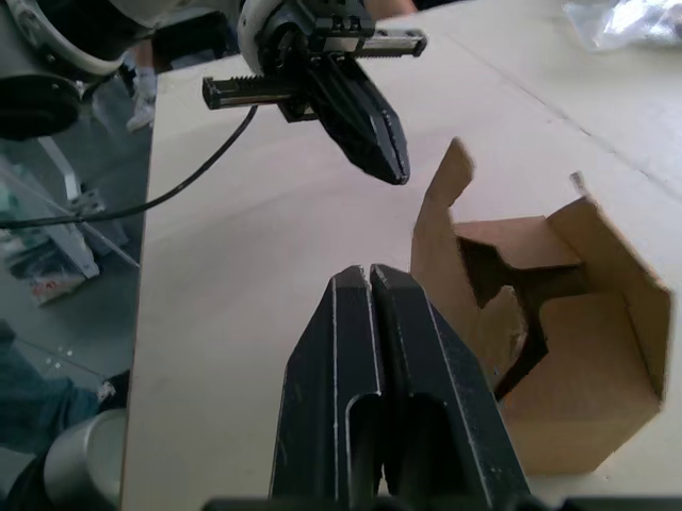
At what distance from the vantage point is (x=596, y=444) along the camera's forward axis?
13.7cm

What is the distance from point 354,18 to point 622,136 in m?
0.258

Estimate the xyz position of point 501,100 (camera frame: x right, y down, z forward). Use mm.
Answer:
(153, -145, 392)

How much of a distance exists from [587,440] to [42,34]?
323 millimetres

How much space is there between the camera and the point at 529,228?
0.181m

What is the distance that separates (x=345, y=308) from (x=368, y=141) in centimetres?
12.4

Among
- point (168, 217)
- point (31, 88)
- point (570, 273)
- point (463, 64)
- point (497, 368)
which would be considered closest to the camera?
point (497, 368)

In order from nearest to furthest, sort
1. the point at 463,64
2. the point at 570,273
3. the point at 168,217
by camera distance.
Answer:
the point at 570,273 < the point at 168,217 < the point at 463,64

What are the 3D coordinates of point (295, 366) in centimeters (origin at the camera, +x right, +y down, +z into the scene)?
(-0.7, 1.8, 6.7)

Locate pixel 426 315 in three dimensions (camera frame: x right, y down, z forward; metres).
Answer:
(0.015, 0.011, 0.072)

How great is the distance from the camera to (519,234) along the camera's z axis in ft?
0.584

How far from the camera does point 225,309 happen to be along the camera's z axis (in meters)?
0.258

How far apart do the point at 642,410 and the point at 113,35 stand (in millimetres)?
303

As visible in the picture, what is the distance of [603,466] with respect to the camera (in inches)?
6.28

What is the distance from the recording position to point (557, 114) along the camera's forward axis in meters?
0.364

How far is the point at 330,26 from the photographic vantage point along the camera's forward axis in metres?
0.185

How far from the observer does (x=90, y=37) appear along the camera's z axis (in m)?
0.236

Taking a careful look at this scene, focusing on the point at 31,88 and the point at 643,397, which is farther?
the point at 31,88

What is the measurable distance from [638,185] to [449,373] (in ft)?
0.991

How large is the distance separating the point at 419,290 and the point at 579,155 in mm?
308

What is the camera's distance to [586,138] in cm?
33.3

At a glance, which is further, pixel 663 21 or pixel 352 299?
pixel 663 21

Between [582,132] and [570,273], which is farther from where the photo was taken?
[582,132]
